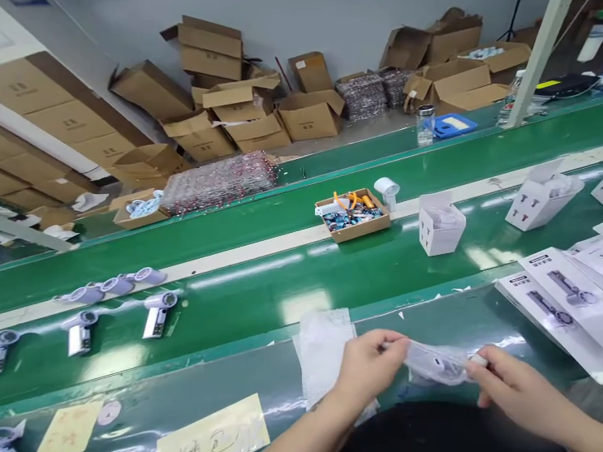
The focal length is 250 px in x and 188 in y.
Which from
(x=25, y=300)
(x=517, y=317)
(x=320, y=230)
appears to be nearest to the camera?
(x=517, y=317)

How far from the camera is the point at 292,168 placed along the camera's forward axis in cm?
116.9

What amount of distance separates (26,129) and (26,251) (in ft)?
6.633

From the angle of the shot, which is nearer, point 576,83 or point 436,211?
point 436,211

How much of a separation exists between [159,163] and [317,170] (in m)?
1.864

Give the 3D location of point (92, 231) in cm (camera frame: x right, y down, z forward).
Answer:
(-99.1, 3.9, 142.7)

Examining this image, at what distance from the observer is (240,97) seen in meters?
2.535

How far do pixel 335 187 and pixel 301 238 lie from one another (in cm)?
43.3

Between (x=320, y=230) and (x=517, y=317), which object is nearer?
(x=517, y=317)

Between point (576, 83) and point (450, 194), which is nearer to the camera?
point (450, 194)

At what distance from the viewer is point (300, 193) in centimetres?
116.4

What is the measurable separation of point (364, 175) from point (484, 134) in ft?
1.908

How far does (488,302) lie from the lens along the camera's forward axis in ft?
1.733

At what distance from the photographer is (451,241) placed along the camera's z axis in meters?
0.595

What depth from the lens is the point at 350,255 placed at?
80.1cm

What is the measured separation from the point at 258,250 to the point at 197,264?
21.3 cm

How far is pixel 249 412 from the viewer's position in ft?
1.757

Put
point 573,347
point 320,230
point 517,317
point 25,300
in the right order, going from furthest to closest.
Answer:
point 25,300, point 320,230, point 517,317, point 573,347

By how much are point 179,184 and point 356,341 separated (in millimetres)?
1188

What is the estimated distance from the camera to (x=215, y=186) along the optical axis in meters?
1.135

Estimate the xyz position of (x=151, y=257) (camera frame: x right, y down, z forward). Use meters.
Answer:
(-0.647, 0.186, 1.252)

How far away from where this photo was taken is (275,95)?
293.1cm

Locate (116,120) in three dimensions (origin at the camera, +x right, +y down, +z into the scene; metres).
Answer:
(-1.873, -1.449, 3.038)
